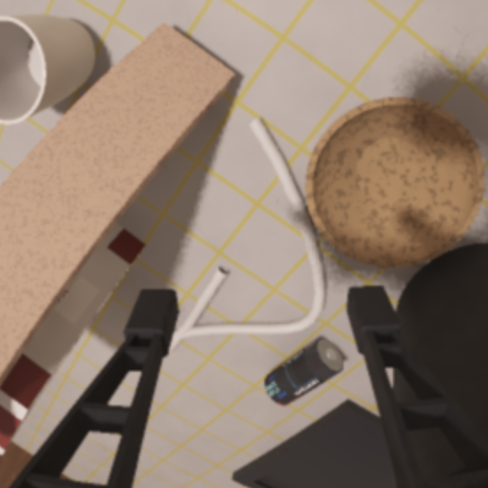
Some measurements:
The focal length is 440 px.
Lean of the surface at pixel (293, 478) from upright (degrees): 85
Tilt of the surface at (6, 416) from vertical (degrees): 90
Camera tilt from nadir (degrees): 32
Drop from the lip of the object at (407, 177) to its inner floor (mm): 24
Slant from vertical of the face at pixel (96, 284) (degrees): 0
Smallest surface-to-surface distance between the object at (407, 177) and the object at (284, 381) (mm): 73
